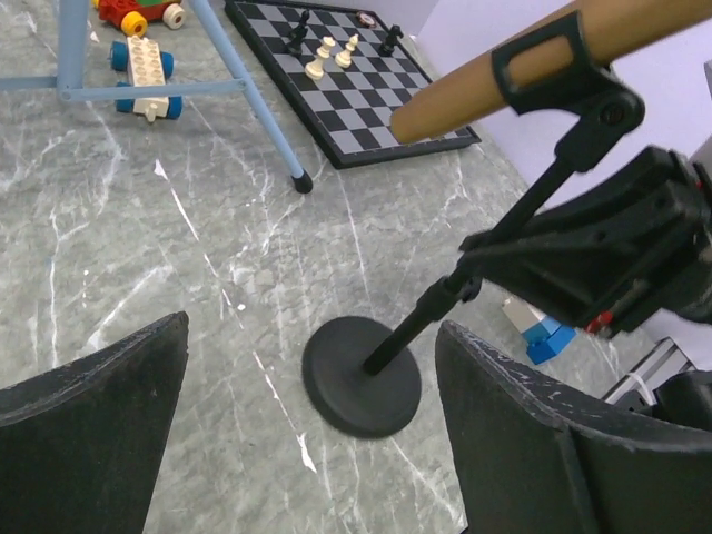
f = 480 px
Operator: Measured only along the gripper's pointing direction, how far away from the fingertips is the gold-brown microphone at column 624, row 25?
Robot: Around 12.0 cm
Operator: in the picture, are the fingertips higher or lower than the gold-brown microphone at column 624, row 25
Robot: Lower
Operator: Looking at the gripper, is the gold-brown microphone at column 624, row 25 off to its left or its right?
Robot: Right
